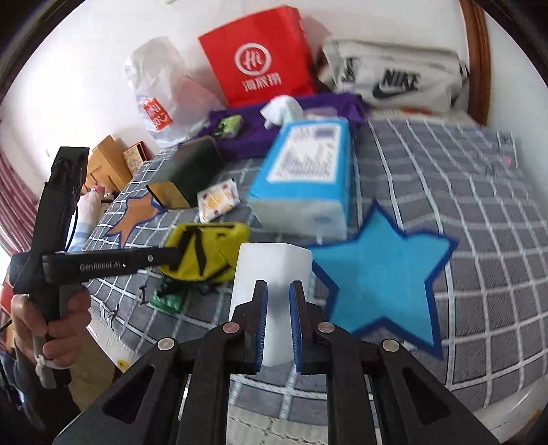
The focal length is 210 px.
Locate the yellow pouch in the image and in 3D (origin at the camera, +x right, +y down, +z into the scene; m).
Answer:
(209, 249), at (-0.071, 0.017, 0.211)

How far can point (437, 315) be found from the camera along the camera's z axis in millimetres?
124

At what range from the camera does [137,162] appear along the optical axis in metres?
0.79

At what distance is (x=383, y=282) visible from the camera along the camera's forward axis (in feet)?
0.52

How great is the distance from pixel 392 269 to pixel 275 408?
14.8 centimetres

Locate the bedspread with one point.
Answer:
(480, 274)

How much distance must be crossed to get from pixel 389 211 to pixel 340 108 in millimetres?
273

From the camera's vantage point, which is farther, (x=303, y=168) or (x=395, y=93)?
(x=395, y=93)

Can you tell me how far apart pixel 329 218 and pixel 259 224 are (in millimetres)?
91

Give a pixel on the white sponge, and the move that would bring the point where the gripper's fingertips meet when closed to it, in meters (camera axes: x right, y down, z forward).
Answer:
(271, 274), offset (-0.005, -0.012, -0.005)

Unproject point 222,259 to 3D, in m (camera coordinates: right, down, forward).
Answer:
(-0.054, 0.025, 0.198)

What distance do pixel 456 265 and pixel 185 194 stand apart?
34.4 centimetres

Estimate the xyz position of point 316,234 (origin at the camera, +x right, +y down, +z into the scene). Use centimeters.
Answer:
(3.8, 0.1, 20.7)

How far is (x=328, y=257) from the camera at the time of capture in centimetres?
19.0

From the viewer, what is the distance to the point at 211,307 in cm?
19.3

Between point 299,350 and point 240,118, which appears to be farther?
point 240,118

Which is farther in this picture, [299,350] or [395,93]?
[395,93]

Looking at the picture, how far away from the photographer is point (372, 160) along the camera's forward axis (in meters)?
0.26

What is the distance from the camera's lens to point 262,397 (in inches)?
4.99

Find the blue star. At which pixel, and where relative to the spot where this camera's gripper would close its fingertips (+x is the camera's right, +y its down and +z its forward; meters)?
(380, 277), offset (0.085, 0.001, 0.032)

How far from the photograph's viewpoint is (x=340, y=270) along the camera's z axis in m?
0.18
